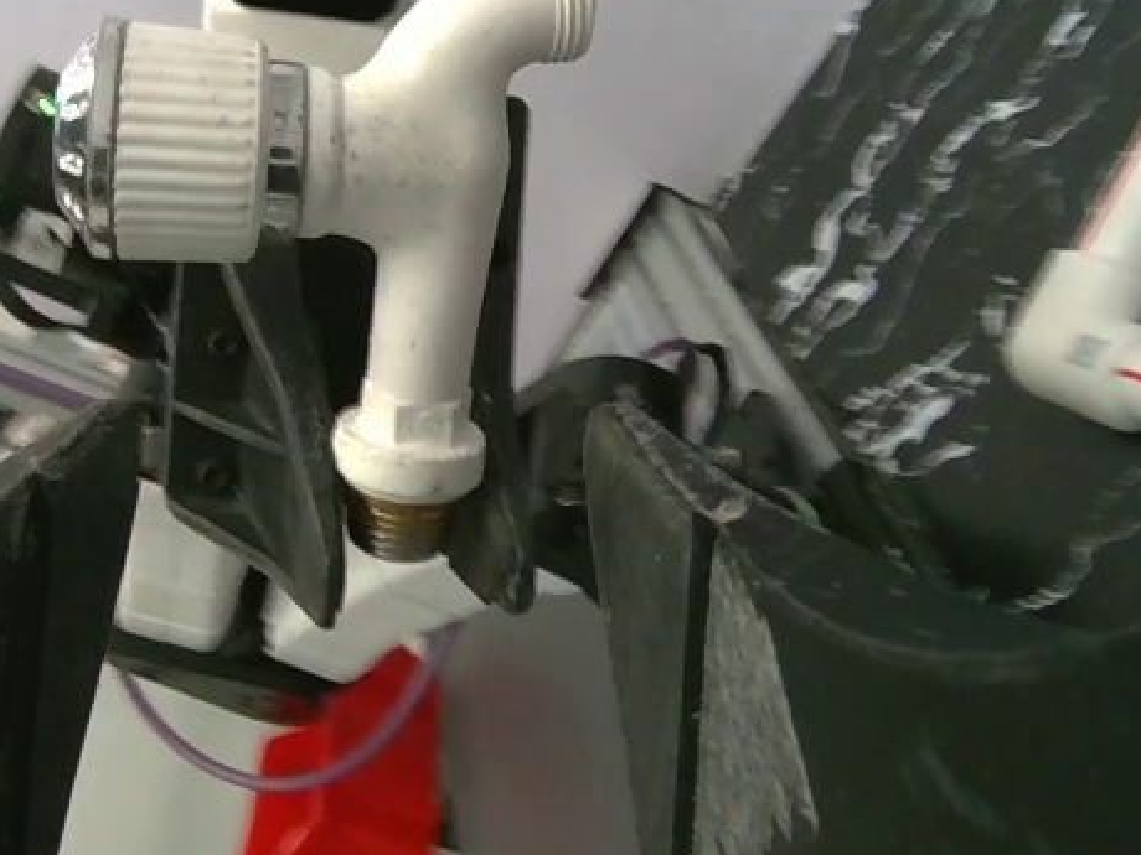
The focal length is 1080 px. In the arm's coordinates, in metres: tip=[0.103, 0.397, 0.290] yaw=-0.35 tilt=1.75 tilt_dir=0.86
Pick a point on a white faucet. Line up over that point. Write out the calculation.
White faucet: pixel (430, 241)
Going straight down, the gripper lands: right of the picture
Error right in the picture ≈ 0.015 m, ignoring height (the point only appears left of the landing spot because of the viewpoint)
Error up in the picture ≈ 0.037 m
Picture right, in the arm's axes = (cos(yaw), sin(yaw)) = (cos(-0.35), sin(-0.35)) = (0.939, -0.343)
Picture up, in the arm's axes = (-sin(yaw), cos(yaw)) = (0.343, 0.939)
Move = error right * picture right + error up * picture up = 0.015 * (0.939, -0.343) + 0.037 * (0.343, 0.939) = (0.027, 0.030) m
Target = tip + move = (0.103, 0.397) + (0.027, 0.030) = (0.130, 0.427) m
Length of the move = sqrt(0.027^2 + 0.030^2) = 0.040 m
Lined up already (within 0.02 m)? 0.040 >= 0.02, so no
